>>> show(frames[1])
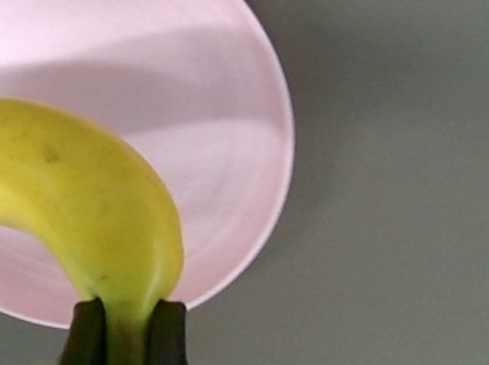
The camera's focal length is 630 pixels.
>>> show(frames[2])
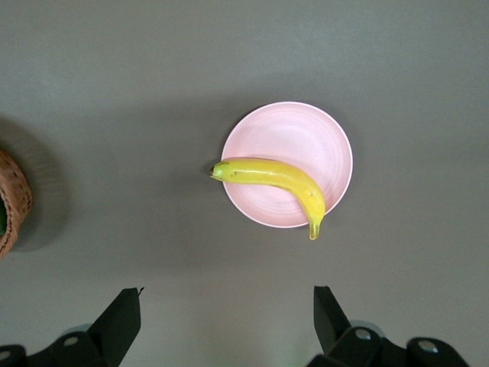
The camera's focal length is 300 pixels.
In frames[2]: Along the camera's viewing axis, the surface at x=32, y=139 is 47 cm out.
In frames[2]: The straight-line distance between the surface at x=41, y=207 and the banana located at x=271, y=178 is 41 cm.
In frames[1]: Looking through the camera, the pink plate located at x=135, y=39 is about 27 cm away.
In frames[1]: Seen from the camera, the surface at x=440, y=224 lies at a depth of 31 cm.
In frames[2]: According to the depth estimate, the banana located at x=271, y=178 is 43 cm from the camera.
